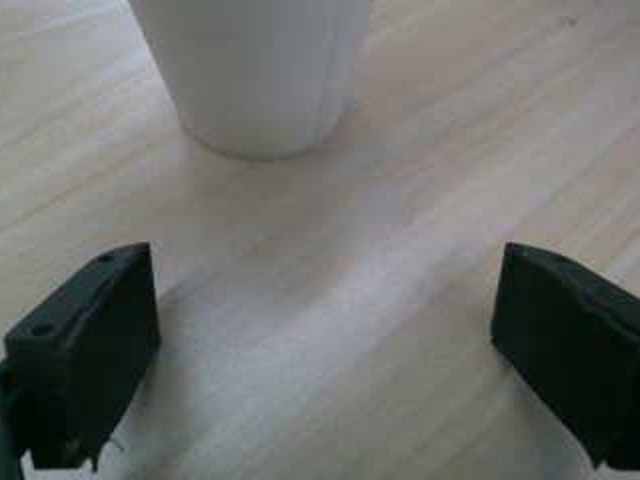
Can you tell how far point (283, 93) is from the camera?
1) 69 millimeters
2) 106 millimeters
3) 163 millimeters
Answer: 2)
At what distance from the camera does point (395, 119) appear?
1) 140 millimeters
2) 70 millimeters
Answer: 1)
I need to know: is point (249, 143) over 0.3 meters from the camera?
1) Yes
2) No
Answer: 2)
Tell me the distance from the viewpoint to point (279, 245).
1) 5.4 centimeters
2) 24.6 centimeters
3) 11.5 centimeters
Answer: 3)
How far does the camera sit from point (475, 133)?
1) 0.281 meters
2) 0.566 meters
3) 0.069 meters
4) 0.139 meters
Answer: 4)
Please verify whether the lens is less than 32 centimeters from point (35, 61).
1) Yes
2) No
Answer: 1)
